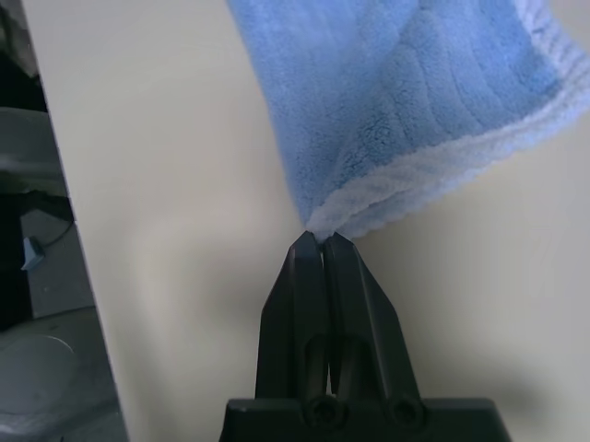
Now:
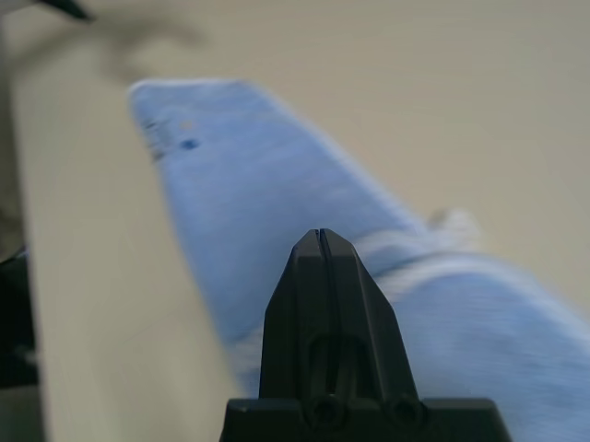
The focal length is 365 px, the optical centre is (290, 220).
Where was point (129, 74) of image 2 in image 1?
out of view
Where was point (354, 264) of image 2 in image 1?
on the gripper
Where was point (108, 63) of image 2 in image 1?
out of view
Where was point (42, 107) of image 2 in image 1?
out of view
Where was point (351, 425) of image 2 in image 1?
on the gripper
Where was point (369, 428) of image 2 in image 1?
on the gripper
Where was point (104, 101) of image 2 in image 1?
out of view
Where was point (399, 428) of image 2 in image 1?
on the gripper
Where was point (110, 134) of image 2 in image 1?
out of view
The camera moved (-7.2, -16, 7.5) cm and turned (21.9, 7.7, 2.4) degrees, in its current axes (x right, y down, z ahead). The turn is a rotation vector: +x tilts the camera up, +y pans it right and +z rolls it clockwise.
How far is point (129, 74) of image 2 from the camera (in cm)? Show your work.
In image 1: out of view, so can't triangulate
Depth: about 37.1 cm
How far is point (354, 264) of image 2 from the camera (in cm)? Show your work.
In image 1: it moves with the camera, so can't triangulate
Depth: about 10.1 cm
